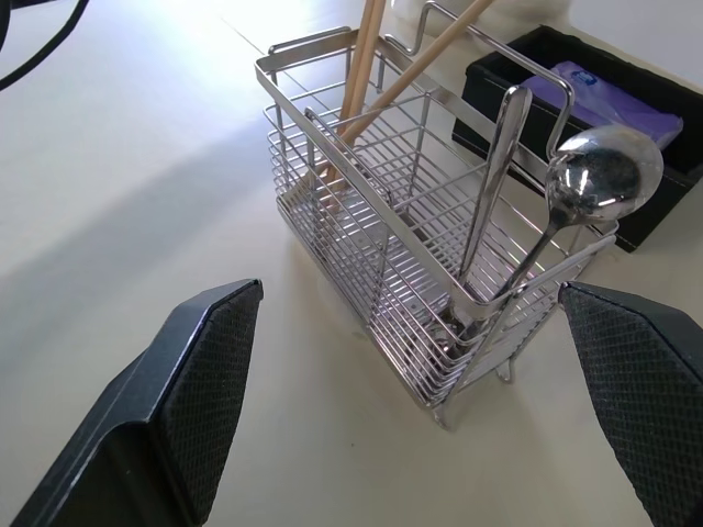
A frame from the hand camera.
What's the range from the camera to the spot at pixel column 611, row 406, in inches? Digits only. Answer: 3.1
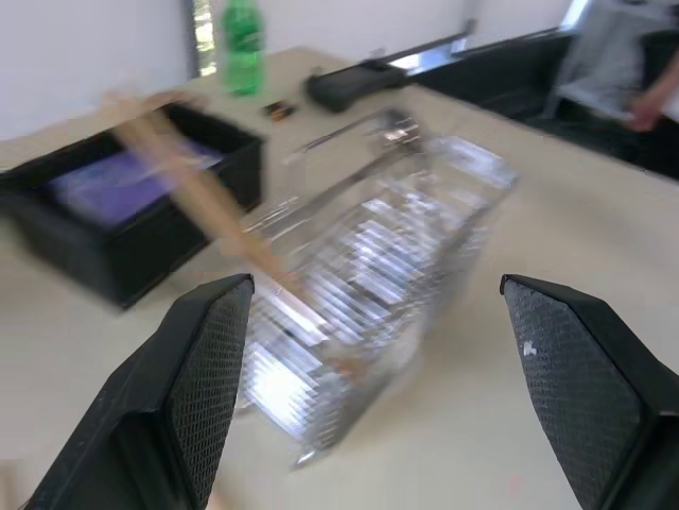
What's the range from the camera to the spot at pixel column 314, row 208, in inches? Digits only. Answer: 9.6
